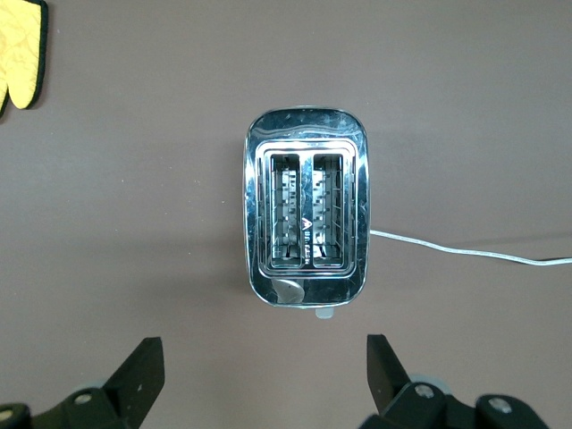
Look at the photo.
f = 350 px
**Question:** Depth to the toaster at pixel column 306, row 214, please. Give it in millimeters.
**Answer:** 426

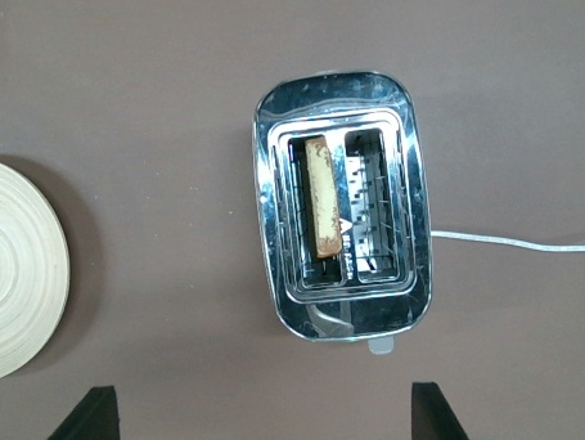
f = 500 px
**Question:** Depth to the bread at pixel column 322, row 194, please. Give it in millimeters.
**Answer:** 448

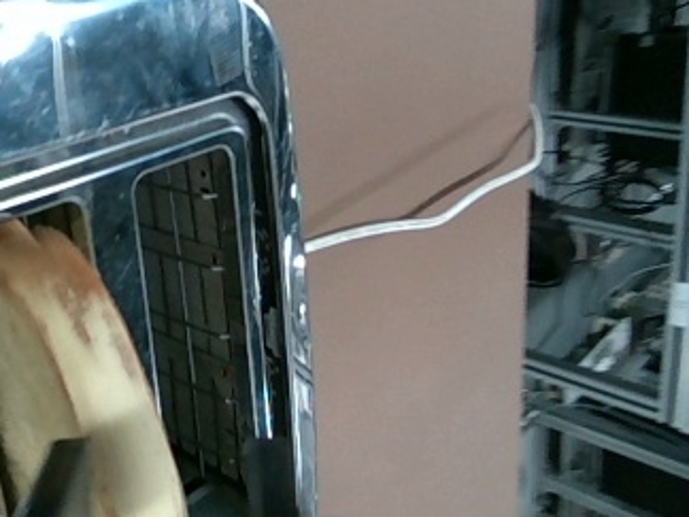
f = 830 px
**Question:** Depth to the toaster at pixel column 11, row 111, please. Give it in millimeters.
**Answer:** 172

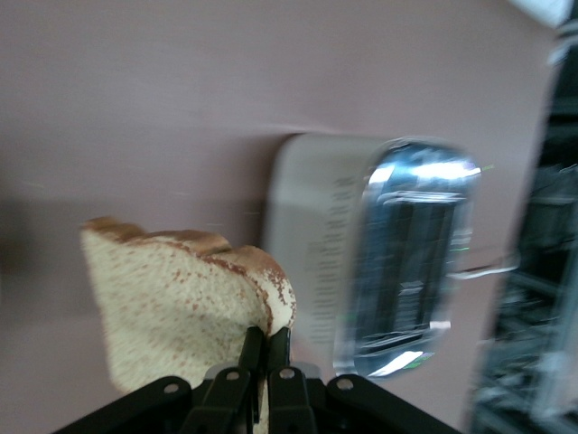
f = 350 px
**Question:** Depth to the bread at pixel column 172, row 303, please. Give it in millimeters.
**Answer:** 176

